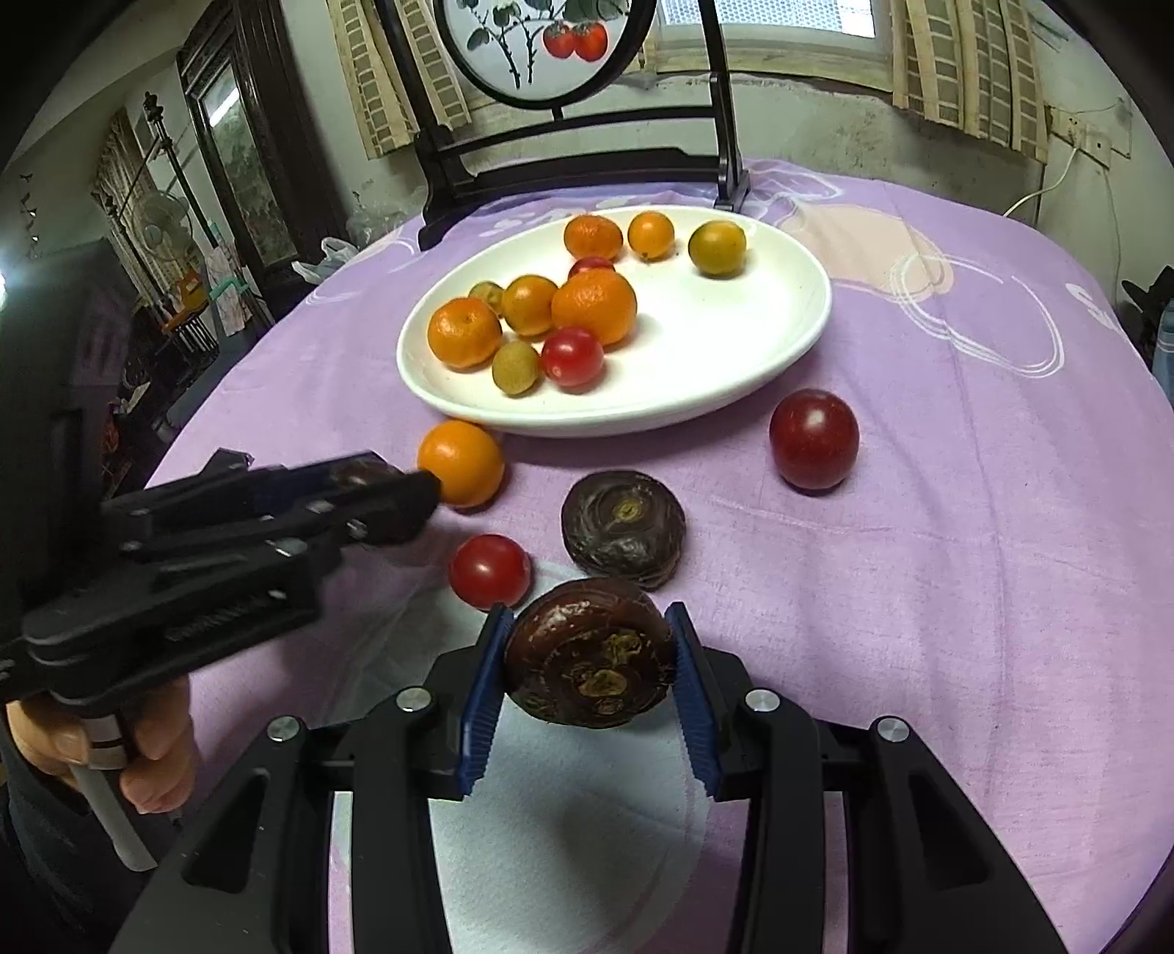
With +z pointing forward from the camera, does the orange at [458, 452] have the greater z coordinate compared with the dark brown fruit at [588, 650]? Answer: yes
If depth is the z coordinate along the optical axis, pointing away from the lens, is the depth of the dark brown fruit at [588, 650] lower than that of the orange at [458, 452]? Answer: yes
